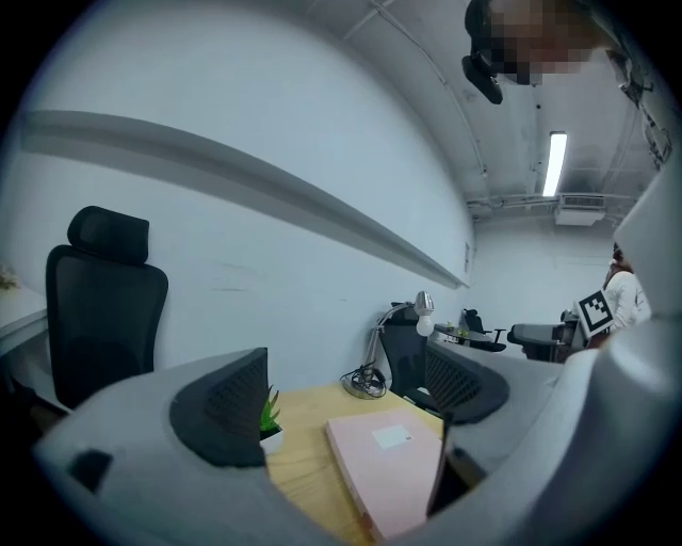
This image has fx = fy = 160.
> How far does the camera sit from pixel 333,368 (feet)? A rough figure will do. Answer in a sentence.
The depth is 3ft.
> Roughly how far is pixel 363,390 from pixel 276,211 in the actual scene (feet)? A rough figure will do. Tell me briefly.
Around 3ft.
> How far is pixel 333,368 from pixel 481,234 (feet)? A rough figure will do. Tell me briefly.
Straight line: 13ft.
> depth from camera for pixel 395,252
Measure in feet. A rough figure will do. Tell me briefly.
Estimated at 4ft.
